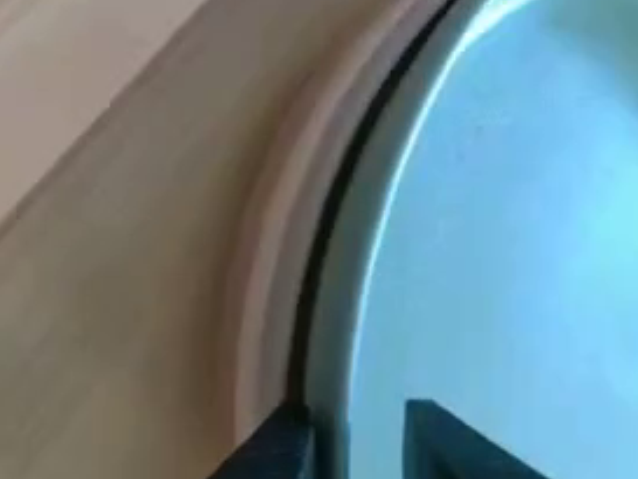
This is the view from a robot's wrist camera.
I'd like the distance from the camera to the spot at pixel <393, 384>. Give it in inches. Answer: 5.5 in.
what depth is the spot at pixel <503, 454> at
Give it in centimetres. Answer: 8.5 cm.
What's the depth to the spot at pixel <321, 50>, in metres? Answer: 0.154 m.
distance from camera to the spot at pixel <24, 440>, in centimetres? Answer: 12.3 cm.
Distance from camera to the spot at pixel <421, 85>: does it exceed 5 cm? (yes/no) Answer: Yes.
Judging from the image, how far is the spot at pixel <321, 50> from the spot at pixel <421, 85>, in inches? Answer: 1.5 in.
